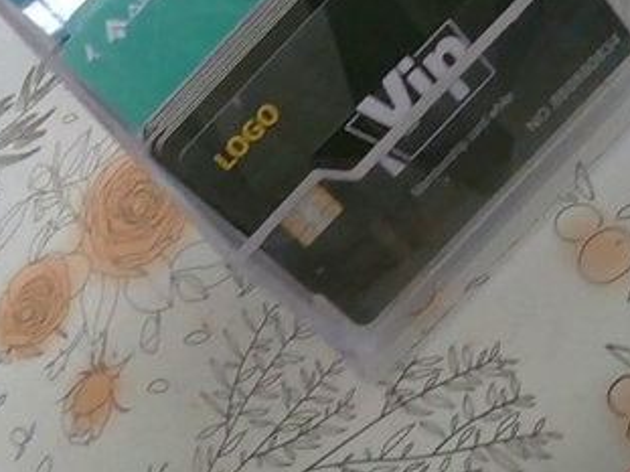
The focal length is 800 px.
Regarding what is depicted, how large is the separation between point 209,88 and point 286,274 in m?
0.04

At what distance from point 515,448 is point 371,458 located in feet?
0.10

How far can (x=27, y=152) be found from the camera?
0.26 metres

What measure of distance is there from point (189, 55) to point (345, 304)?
6.2cm

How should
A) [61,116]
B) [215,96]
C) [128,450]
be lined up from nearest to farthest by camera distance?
[215,96], [128,450], [61,116]

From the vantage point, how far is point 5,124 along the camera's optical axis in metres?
0.27

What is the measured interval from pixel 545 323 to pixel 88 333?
123 mm

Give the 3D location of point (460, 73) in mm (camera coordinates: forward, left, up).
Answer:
(162, -30, 33)

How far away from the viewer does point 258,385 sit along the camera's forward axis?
0.19 metres

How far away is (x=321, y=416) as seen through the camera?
0.591 feet

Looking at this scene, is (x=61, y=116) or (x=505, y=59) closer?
(x=505, y=59)

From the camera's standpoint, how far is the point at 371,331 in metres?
0.17

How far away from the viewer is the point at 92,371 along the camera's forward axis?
213 mm

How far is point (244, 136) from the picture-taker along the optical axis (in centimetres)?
15.6

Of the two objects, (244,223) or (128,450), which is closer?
(244,223)

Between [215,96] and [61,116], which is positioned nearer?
[215,96]

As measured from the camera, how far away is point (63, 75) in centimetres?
17.2

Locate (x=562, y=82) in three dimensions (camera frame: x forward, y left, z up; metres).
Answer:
(0.167, -0.052, 0.032)

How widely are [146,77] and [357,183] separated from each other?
50mm

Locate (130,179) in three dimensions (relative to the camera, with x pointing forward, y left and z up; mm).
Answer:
(233, 53, 16)

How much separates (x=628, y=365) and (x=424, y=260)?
4.6 centimetres

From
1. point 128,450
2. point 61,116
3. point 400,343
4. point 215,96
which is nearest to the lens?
point 215,96

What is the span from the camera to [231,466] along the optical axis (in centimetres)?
18.5
